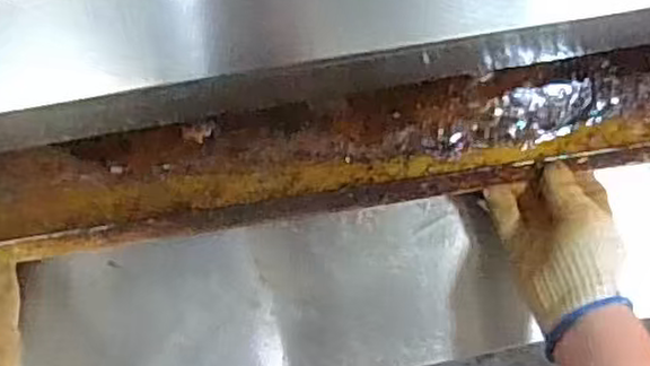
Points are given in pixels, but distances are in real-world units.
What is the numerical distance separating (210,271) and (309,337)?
0.100 m

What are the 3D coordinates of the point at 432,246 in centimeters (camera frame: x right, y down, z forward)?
(9.3, 5.5, 65.9)

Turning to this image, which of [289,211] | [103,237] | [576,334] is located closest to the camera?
[576,334]

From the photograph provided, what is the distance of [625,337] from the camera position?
511mm

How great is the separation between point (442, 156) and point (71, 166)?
302mm

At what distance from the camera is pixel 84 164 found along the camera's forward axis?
2.099 ft

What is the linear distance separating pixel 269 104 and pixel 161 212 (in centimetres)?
12.5

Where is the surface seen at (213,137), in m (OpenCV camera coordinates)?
(-0.090, -0.037, 0.647)

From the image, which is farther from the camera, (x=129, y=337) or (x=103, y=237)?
(x=129, y=337)

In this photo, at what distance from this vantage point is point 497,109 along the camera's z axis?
65.2 centimetres

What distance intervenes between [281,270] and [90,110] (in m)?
0.199

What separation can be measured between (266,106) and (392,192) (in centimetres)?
12.4

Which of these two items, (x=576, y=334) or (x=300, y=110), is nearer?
(x=576, y=334)

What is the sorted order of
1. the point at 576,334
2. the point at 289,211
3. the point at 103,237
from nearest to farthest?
the point at 576,334 < the point at 103,237 < the point at 289,211

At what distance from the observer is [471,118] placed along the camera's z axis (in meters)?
0.652

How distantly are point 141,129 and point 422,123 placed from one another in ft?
0.753

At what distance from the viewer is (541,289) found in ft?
1.827

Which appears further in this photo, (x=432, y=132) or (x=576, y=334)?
(x=432, y=132)

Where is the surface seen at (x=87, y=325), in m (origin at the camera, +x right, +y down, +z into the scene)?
(-0.200, 0.122, 0.674)

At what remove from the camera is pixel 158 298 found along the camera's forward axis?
666 mm

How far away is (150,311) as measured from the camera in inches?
26.30

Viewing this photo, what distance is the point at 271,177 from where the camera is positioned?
2.136 ft

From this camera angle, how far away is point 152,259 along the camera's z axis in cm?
66.4
